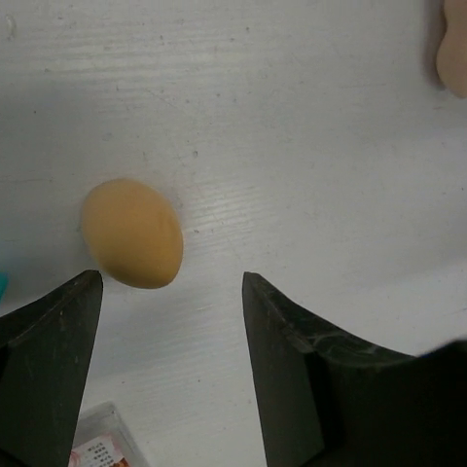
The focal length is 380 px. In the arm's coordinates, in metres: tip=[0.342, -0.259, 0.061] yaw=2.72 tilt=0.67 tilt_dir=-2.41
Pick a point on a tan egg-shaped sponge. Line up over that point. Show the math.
Tan egg-shaped sponge: at (129, 224)
Spot straight below the gripper: (168, 277)
Offset right in the picture: about -0.013 m
Offset up in the picture: about 0.020 m
Picture right, in the arm's axes = (cos(yaw), sin(yaw)) = (cos(2.72), sin(2.72)) = (-0.912, 0.409)
Picture up, in the arm's axes = (-sin(yaw), cos(yaw)) = (-0.409, -0.912)
Move = offset right * picture right + offset up * picture up = -0.013 * (-0.912, 0.409) + 0.020 * (-0.409, -0.912) = (0.004, -0.024) m
New position = tip + move = (0.342, -0.259) + (0.004, -0.024) = (0.346, -0.283) m
Length of the move = sqrt(0.004^2 + (-0.024)^2) = 0.024 m
Lined up to begin with (within 0.02 m)? 0.024 >= 0.02, so no
